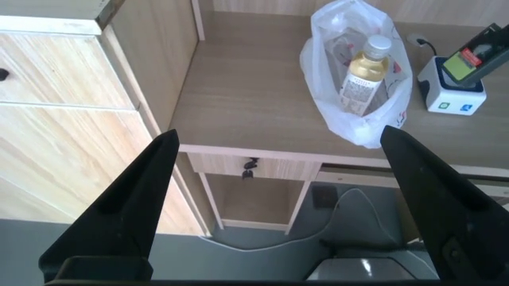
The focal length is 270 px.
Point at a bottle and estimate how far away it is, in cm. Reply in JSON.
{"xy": [368, 67], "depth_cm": 42.9}
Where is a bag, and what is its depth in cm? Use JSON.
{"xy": [347, 20], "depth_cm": 60.4}
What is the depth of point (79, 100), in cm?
40.5
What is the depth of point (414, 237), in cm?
103.1
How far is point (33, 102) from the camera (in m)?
0.417
